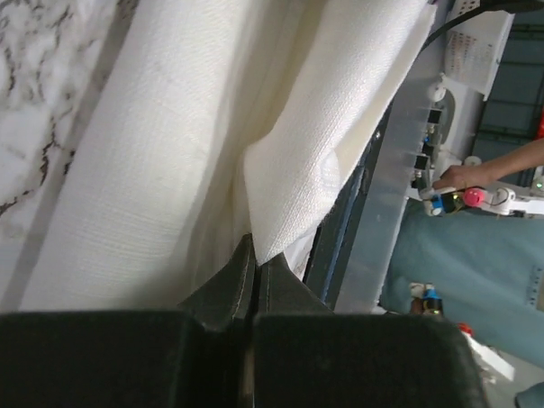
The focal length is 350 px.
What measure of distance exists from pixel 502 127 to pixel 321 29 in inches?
90.86

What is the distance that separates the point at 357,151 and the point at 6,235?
119mm

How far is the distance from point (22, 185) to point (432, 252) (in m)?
0.92

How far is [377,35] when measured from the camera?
0.12 metres

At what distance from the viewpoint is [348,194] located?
1.188ft

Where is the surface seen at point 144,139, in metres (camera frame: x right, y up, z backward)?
(-0.036, 0.018, -0.100)

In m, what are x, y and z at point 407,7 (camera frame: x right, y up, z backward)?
(0.048, 0.070, -0.123)

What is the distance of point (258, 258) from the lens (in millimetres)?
116

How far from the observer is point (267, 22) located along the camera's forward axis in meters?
0.14

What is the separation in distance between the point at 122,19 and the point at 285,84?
0.08 meters

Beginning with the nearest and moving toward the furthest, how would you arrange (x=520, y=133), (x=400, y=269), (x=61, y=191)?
(x=61, y=191), (x=400, y=269), (x=520, y=133)

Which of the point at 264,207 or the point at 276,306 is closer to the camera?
the point at 276,306

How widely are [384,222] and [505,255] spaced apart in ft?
1.26

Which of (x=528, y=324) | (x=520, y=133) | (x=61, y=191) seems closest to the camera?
(x=61, y=191)

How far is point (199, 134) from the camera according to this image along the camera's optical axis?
0.12 m

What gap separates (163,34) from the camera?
99 mm

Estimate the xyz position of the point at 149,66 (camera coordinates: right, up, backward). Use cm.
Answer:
(-3.4, 3.8, -9.8)

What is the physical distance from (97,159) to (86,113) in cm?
1.4

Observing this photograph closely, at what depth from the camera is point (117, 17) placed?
9.8 centimetres

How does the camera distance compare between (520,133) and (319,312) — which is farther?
(520,133)

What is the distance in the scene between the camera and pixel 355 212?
39.6 centimetres

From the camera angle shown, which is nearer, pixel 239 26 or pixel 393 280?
pixel 239 26

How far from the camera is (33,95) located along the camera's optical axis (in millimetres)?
85
